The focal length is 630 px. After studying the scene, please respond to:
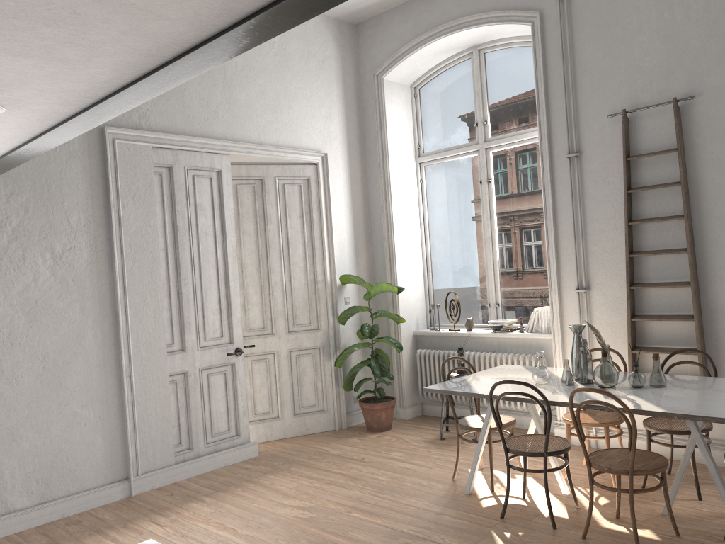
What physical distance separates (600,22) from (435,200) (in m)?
2.54

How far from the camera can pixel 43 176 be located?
15.2ft

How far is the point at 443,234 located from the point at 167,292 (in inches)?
123

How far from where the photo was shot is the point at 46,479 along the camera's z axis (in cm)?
455

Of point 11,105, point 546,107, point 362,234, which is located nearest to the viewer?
point 11,105

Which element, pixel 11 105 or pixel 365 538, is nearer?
pixel 11 105

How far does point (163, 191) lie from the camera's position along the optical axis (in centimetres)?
535

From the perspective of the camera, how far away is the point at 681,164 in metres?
4.71

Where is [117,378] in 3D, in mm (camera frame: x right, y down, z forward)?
(-1937, 799, 4958)

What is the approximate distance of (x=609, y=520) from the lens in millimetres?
3896

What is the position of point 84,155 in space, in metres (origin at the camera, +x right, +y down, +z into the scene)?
(-2.15, -0.94, 4.85)

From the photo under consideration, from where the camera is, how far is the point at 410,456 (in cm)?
551

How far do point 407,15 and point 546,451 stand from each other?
472 cm

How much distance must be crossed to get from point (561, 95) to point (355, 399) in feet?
12.1

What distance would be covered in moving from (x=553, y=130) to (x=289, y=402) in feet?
12.0

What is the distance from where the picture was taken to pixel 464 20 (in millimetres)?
6048

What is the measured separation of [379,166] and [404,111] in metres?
0.74

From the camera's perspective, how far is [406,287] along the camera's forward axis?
22.9 ft

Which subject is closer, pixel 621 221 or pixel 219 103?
pixel 621 221

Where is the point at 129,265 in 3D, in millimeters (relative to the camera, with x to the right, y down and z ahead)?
(-1884, -98, 5070)

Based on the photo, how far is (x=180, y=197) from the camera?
17.9 feet

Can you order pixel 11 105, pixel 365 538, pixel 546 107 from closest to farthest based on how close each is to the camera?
pixel 11 105 → pixel 365 538 → pixel 546 107

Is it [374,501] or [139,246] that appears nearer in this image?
[374,501]
